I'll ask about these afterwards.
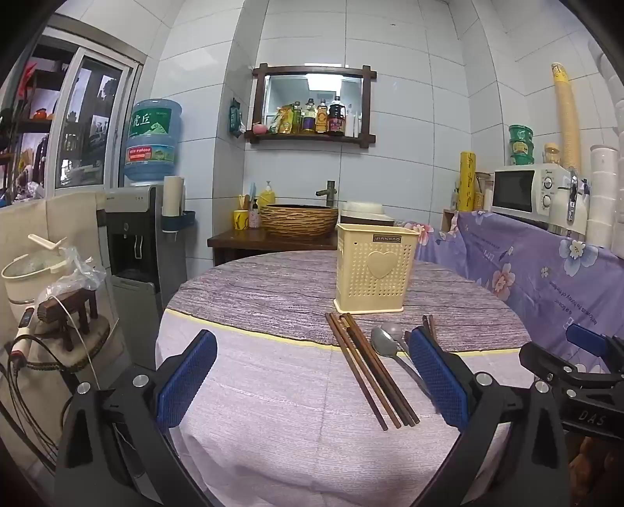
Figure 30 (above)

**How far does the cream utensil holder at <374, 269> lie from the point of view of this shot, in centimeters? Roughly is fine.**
Depth: 40 centimetres.

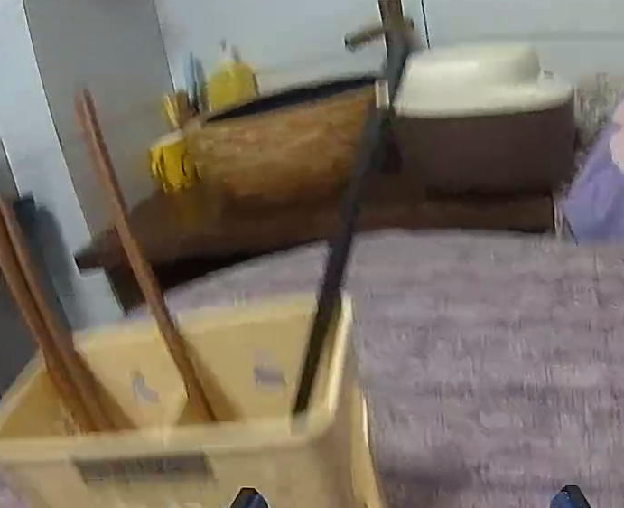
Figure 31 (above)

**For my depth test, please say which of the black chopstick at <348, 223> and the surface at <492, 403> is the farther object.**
My answer is the surface at <492, 403>.

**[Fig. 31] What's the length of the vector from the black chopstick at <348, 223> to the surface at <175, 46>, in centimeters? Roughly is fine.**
roughly 117 centimetres

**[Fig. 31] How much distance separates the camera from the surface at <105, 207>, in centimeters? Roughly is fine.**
103 centimetres from the camera.

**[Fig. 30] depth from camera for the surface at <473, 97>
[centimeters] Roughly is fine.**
Somewhere near 104 centimetres.

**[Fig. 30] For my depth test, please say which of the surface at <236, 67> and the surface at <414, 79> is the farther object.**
the surface at <414, 79>

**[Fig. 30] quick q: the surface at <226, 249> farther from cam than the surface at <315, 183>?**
No

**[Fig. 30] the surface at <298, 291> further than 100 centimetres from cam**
No

